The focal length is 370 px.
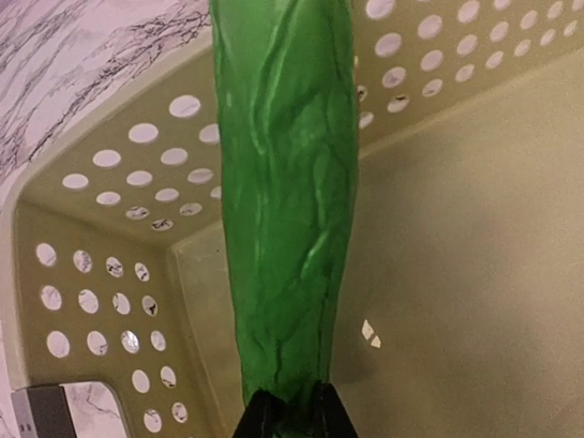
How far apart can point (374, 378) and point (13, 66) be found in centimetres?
43.7

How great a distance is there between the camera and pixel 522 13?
97mm

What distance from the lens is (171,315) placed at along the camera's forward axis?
148mm

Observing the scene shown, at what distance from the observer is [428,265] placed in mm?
130

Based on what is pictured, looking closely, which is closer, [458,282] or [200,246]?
[458,282]

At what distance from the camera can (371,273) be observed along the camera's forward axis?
0.447 feet

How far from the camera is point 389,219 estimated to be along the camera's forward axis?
139mm

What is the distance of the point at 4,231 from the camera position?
0.301 ft

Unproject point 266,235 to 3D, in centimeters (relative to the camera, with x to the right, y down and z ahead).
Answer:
(-0.5, 0.3, 6.7)

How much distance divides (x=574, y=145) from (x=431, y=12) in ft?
0.288

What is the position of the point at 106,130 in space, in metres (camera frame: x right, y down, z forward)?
(-0.051, -0.024, 0.091)

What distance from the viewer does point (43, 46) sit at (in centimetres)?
28.1

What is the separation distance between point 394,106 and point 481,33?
4.2cm

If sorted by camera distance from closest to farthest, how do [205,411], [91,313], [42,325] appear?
1. [42,325]
2. [91,313]
3. [205,411]

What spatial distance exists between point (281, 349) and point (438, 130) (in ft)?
0.362

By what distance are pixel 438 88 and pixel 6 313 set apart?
0.530 feet

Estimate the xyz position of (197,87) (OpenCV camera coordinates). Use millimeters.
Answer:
(-24, -34, 90)

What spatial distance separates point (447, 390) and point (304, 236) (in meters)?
0.094

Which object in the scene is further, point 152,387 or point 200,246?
point 200,246

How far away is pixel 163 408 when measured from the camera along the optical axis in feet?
0.385

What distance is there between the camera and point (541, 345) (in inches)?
4.29

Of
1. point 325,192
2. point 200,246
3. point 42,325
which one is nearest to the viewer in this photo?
point 325,192

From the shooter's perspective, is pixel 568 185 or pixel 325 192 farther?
pixel 568 185
